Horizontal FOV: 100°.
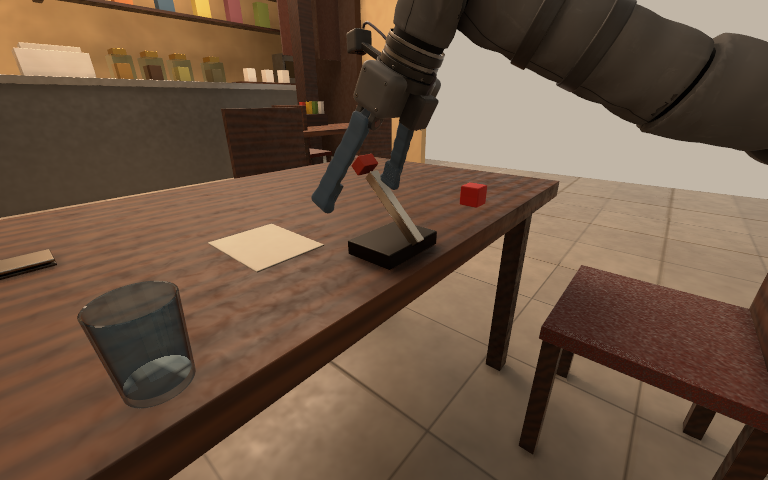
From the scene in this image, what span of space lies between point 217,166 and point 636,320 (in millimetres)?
4764

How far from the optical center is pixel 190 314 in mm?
393

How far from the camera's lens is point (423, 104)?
13.42 inches

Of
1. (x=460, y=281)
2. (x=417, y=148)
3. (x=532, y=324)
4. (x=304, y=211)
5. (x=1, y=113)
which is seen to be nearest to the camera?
(x=304, y=211)

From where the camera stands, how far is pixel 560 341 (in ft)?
2.626

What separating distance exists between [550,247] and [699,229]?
1404 millimetres

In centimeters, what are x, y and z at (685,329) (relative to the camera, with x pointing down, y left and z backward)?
(22.1, -74.6, -80.5)

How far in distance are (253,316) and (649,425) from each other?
4.334 feet

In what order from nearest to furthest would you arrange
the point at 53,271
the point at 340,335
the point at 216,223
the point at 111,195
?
the point at 340,335 → the point at 53,271 → the point at 216,223 → the point at 111,195

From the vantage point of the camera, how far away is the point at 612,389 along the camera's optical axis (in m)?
1.190

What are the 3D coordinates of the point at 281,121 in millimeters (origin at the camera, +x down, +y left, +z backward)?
(-646, 559, -1776)

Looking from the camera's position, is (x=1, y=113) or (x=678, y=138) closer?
(x=678, y=138)

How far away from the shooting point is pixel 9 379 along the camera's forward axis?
0.302 meters

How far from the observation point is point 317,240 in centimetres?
60.0

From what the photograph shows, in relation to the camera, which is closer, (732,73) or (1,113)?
(732,73)

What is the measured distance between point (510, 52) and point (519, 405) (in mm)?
1174

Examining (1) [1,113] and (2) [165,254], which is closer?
(2) [165,254]

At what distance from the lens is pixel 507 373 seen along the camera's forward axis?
1.263 metres

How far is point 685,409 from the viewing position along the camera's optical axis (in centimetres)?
111.1

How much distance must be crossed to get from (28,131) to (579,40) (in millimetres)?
4550

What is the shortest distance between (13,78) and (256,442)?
401.5 cm

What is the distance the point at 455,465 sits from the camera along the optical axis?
3.103ft

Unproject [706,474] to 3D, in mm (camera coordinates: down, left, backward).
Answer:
(661, -909, -918)
